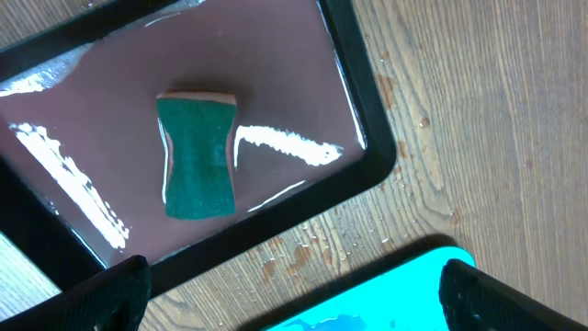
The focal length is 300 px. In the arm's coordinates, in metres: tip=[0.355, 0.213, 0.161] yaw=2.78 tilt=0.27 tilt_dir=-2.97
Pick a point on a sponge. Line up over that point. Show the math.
Sponge: at (197, 113)
Going straight down, the gripper lands at: (249, 147)
Offset right in the picture ≈ -0.036 m
Offset up in the picture ≈ 0.032 m
Picture right, in the arm's axes = (cos(yaw), sin(yaw)) = (cos(2.78), sin(2.78)) = (-0.935, 0.354)
Picture up, in the arm's axes = (-sin(yaw), cos(yaw)) = (-0.354, -0.935)
Move = offset right * picture right + offset up * picture up = -0.036 * (-0.935, 0.354) + 0.032 * (-0.354, -0.935) = (0.022, -0.043) m
New position = tip + move = (0.355, 0.213) + (0.022, -0.043) = (0.377, 0.170) m
Length of the move = sqrt(0.022^2 + (-0.043)^2) = 0.048 m
Lined up before moving (within 0.02 m)? 0.048 >= 0.02, so no
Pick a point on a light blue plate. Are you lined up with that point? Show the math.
Light blue plate: at (390, 303)
Going straight down, the gripper lands at: (249, 147)
Offset right in the picture ≈ 0.151 m
Offset up in the picture ≈ -0.191 m
Picture right, in the arm's axes = (cos(yaw), sin(yaw)) = (cos(2.78), sin(2.78)) = (-0.935, 0.354)
Picture up, in the arm's axes = (-sin(yaw), cos(yaw)) = (-0.354, -0.935)
Move = offset right * picture right + offset up * picture up = 0.151 * (-0.935, 0.354) + (-0.191) * (-0.354, -0.935) = (-0.074, 0.232) m
New position = tip + move = (0.355, 0.213) + (-0.074, 0.232) = (0.281, 0.445) m
Length of the move = sqrt((-0.074)^2 + 0.232^2) = 0.244 m
Lined up (within 0.02 m)? 0.244 >= 0.02, so no
